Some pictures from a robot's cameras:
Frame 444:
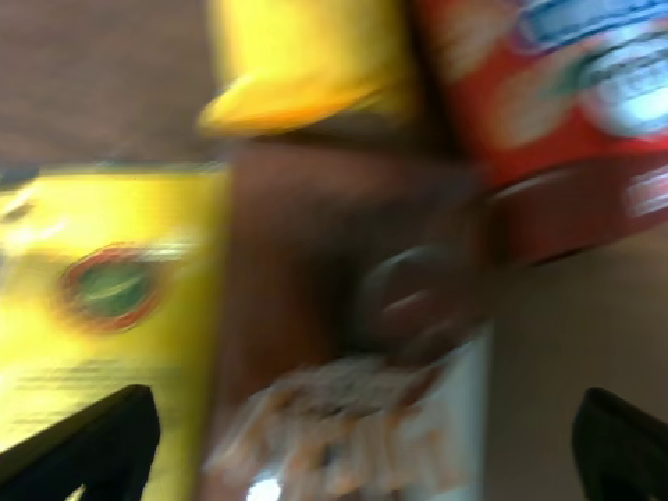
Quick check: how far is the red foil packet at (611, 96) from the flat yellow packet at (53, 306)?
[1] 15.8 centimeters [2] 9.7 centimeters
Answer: 1
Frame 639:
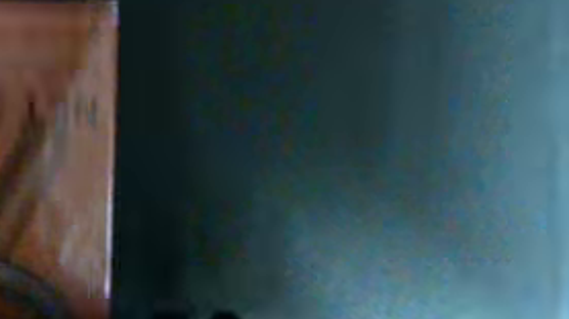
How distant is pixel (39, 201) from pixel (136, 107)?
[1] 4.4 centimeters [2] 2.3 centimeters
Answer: 2
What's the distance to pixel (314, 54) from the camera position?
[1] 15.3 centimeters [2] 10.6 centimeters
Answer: 2
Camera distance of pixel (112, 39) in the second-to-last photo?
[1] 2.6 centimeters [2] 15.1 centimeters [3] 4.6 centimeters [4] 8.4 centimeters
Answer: 2
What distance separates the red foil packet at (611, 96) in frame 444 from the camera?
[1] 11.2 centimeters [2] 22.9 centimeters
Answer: 1
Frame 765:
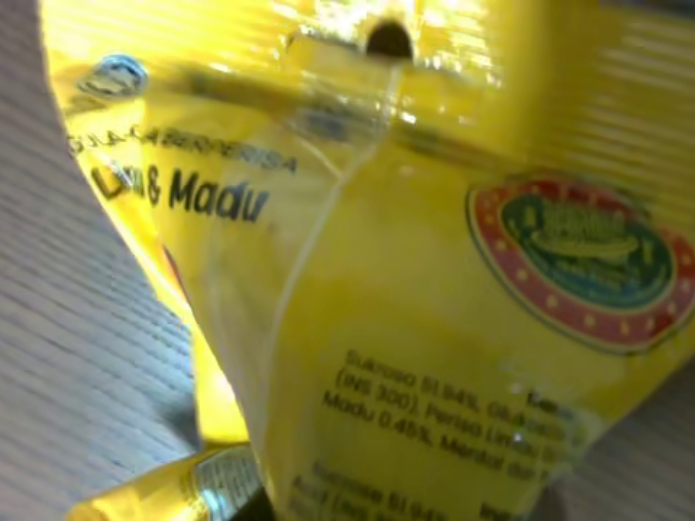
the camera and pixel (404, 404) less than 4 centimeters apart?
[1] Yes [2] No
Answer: 2
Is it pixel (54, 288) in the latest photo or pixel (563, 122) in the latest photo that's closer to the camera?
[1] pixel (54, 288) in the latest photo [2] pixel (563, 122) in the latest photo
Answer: 2
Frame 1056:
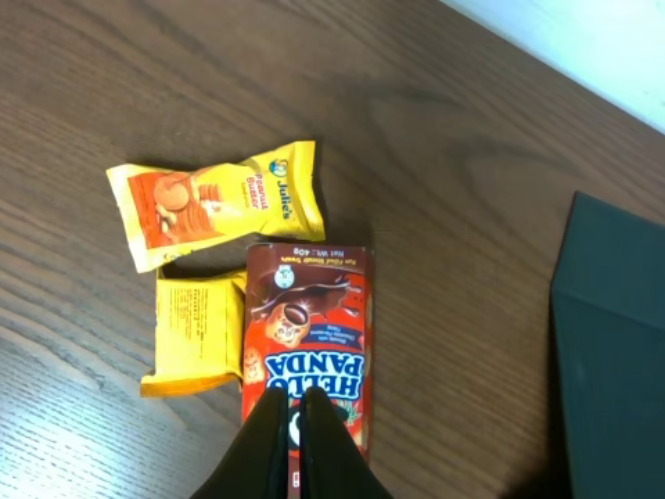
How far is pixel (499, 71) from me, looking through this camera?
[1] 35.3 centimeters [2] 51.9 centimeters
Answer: 1
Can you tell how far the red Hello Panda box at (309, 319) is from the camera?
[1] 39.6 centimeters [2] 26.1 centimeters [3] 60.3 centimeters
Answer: 2
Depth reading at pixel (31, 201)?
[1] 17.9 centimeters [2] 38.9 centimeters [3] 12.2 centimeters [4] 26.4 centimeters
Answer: 4
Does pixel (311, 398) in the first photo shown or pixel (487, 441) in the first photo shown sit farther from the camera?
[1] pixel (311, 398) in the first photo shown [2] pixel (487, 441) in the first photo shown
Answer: 2
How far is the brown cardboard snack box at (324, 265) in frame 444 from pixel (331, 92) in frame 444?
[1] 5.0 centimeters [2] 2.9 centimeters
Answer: 1
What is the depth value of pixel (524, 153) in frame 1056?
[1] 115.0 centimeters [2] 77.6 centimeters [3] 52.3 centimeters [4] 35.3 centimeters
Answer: 4
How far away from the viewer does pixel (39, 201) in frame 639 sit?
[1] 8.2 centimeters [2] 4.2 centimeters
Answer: 1
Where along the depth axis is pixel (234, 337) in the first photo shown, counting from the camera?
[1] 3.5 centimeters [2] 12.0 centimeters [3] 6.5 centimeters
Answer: 2
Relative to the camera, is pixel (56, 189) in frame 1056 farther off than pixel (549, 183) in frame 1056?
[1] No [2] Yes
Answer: 1
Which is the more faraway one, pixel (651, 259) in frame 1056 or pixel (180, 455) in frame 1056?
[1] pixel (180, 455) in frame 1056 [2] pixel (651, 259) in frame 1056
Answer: 2
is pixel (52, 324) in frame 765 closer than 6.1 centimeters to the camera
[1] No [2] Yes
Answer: 1
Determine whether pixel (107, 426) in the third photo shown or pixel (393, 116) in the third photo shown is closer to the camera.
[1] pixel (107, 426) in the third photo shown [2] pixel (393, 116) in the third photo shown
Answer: 2
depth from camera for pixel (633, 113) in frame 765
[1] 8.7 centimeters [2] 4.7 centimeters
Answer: 1
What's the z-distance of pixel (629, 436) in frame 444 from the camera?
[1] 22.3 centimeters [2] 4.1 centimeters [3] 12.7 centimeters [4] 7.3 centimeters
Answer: 4
